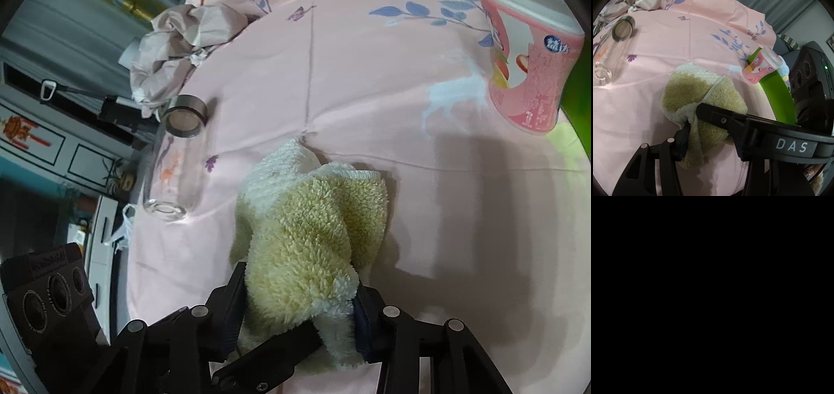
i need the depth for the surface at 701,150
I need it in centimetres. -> 8.4
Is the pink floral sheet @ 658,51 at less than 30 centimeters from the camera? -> Yes
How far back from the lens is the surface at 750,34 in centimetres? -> 50.6
